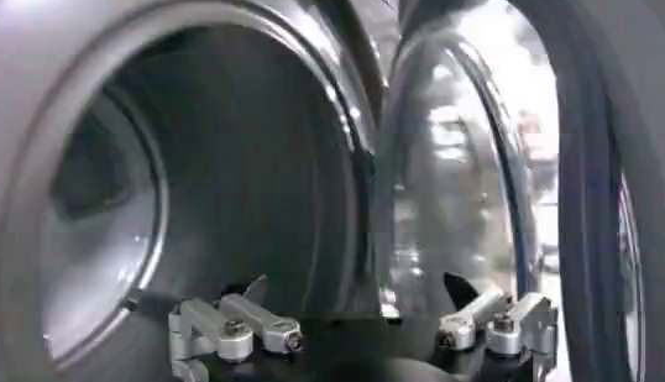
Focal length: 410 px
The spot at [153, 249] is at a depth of 33.7 inches.
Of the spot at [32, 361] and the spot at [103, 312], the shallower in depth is the spot at [32, 361].
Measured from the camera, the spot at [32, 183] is 8.3 inches away.
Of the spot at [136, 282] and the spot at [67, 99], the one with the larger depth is the spot at [136, 282].
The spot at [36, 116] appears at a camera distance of 8.3 inches.
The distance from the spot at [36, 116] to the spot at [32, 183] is 1.4 inches.
